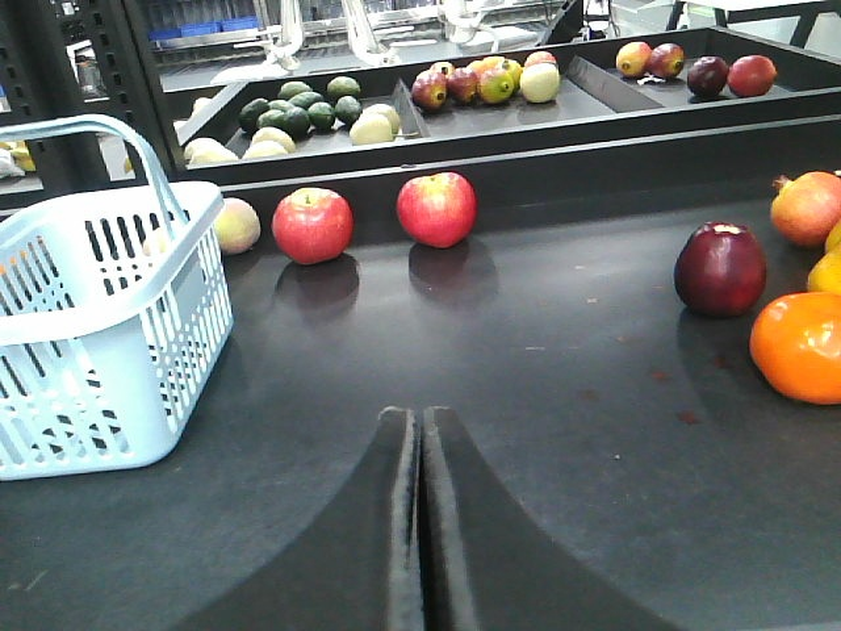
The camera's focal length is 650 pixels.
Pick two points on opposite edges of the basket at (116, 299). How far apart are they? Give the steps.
True size ≈ 26.0 cm
Endpoints: (116, 120), (116, 468)
Size in the image = 468 − 120 = 348 px
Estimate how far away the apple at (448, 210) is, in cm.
79.8
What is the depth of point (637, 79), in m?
1.511
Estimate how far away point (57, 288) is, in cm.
65.5
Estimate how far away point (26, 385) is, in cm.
46.3
